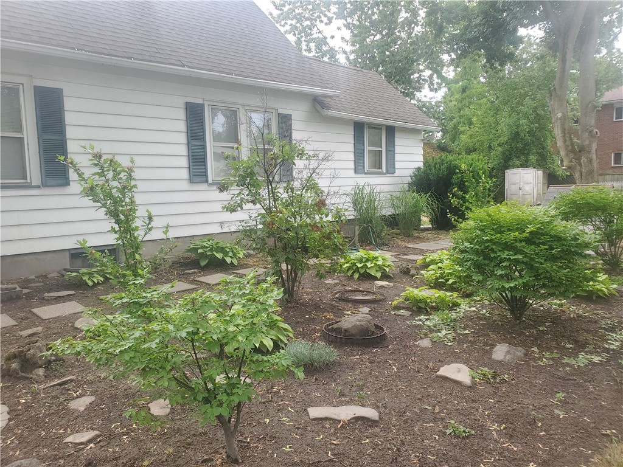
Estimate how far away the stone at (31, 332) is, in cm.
422.0
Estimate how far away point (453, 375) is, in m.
3.127
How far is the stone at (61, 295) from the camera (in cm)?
550.0
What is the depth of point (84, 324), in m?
4.340
